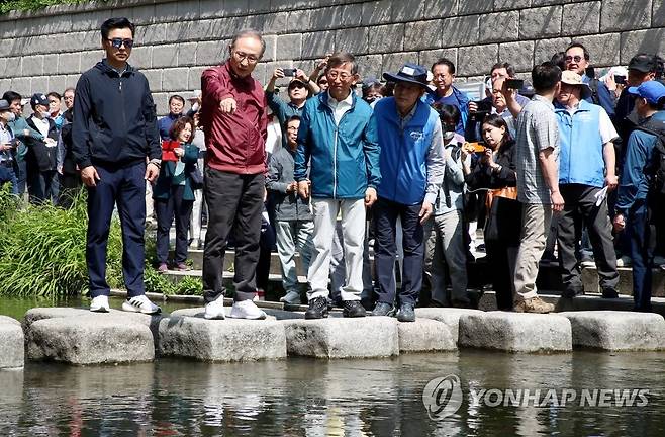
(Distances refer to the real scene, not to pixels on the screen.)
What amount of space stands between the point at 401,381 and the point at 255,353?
1.19 meters

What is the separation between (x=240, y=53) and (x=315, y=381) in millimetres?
2328

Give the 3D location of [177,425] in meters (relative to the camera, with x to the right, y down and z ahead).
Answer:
(-0.71, 0.95, 6.43)

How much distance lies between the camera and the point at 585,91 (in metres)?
11.4

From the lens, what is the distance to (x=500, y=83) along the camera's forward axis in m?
13.1

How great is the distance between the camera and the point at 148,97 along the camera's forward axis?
9.84 m

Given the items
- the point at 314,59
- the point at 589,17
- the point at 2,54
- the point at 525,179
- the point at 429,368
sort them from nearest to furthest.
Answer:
the point at 429,368 → the point at 525,179 → the point at 589,17 → the point at 314,59 → the point at 2,54

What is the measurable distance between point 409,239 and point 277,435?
12.6 ft

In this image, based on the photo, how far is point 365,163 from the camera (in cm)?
965

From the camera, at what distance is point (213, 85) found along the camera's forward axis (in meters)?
9.02

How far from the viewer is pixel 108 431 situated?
6.26m

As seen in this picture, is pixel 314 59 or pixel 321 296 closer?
pixel 321 296

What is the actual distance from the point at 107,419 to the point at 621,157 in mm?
6789

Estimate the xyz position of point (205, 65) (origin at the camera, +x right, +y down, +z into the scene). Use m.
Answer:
(-2.20, -2.65, 24.31)

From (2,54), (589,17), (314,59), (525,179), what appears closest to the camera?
(525,179)

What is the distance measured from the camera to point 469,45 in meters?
18.7

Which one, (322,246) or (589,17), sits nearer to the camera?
(322,246)

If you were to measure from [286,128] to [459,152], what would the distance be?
1.59 m

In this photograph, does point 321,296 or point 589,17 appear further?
point 589,17

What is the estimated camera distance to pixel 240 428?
6371 millimetres

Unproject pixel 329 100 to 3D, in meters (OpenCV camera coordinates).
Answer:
(-0.02, -0.81, 9.61)

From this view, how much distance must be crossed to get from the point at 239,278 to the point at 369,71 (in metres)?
11.6

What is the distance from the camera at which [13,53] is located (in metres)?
29.2
